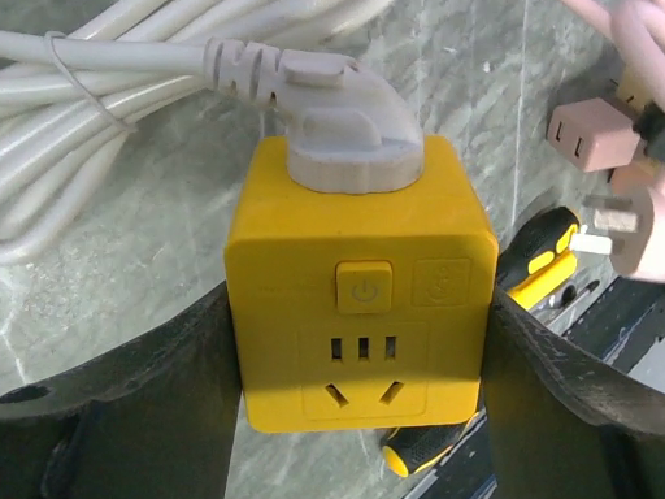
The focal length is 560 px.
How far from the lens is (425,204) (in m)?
0.126

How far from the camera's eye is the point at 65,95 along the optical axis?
0.168m

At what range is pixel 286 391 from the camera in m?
0.135

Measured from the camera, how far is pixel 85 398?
0.262 feet

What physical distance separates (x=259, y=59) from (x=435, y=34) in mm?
155

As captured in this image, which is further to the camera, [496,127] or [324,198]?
[496,127]

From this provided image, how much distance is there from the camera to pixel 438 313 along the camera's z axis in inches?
4.92

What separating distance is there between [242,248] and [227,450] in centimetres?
4.7

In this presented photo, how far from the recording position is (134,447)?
84 millimetres

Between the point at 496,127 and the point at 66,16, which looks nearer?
the point at 66,16

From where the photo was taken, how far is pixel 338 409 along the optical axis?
13.7 cm

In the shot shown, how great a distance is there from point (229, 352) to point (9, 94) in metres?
0.102

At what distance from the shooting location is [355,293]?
0.121 m

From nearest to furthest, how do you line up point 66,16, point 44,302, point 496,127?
1. point 66,16
2. point 44,302
3. point 496,127

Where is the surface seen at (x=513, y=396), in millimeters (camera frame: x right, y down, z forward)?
(35, 28, 106)

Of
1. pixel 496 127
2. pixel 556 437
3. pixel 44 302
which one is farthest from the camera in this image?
pixel 496 127

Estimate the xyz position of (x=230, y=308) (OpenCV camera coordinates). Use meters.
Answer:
(-0.022, 0.013, 0.128)

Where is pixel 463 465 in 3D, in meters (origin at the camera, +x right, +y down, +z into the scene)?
(0.092, 0.151, 0.388)

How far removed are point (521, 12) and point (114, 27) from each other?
0.679 feet

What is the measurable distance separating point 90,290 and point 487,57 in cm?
21.4

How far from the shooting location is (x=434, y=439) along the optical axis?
1.041 ft

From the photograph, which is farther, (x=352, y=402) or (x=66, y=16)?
(x=66, y=16)

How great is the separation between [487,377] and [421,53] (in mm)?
176
